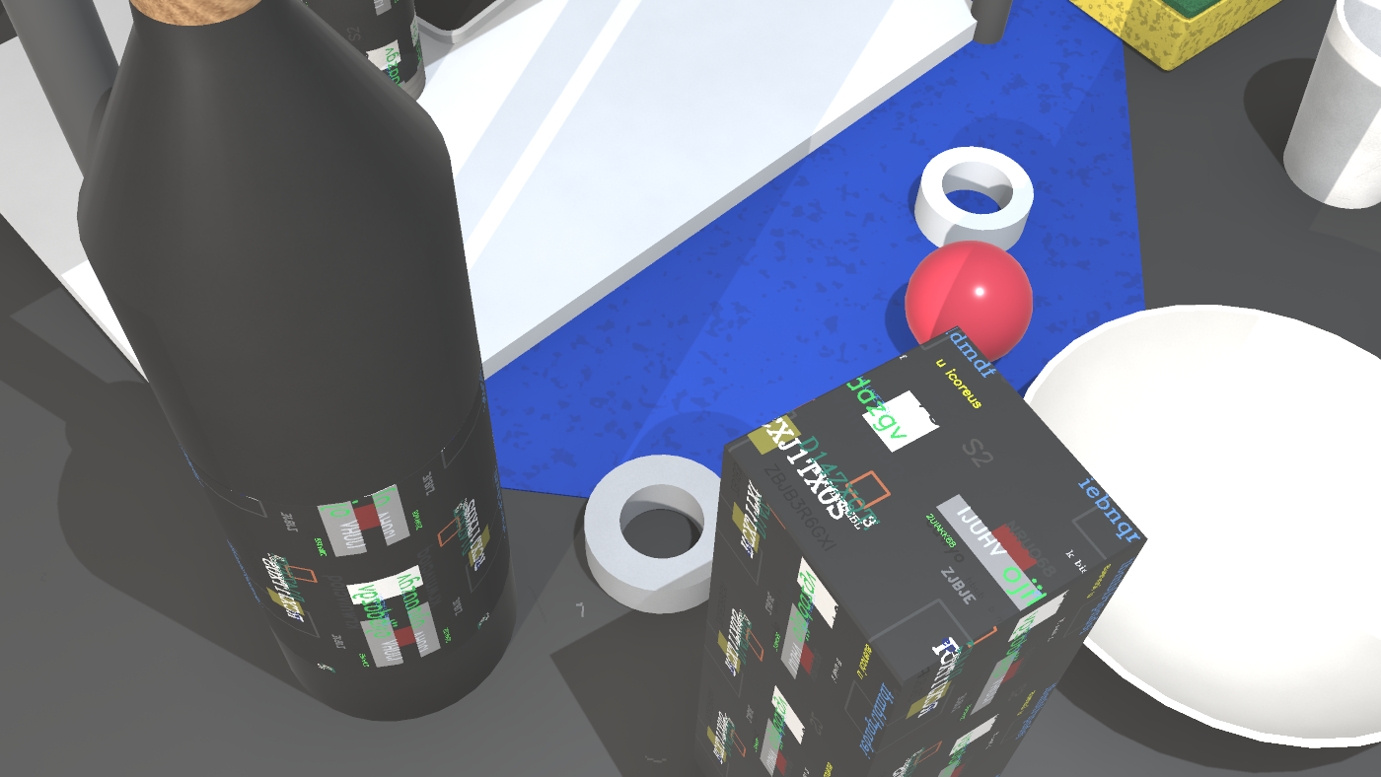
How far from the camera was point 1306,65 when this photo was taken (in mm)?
718

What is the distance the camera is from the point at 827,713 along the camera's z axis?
350 mm

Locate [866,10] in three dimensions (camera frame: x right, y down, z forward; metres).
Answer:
(0.088, -0.190, 0.711)

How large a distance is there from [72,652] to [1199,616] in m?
0.418

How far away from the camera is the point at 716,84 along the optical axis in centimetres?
67.7

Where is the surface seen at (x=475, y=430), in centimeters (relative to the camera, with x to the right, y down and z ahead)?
(-6.2, 1.2, 40.9)

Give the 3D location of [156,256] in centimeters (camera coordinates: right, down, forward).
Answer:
(-11.7, -2.9, 31.0)

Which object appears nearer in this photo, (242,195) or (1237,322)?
(242,195)

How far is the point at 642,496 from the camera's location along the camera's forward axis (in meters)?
0.547

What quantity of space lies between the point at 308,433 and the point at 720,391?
263mm

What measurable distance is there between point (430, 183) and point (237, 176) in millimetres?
49

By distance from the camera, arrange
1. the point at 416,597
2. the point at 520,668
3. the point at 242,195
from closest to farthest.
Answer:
1. the point at 242,195
2. the point at 416,597
3. the point at 520,668

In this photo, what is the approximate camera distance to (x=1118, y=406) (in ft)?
1.883

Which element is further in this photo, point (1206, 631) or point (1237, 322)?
point (1237, 322)

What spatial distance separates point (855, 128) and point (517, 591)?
28.7cm

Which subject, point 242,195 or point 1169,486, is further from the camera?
point 1169,486

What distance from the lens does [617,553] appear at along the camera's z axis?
525 millimetres

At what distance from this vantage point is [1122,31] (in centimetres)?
71.7

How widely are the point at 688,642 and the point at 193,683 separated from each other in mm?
180

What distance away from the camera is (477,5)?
0.691 meters

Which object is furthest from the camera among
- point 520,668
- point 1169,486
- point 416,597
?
point 1169,486

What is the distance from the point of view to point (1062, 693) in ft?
1.710

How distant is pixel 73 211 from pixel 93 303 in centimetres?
5.4
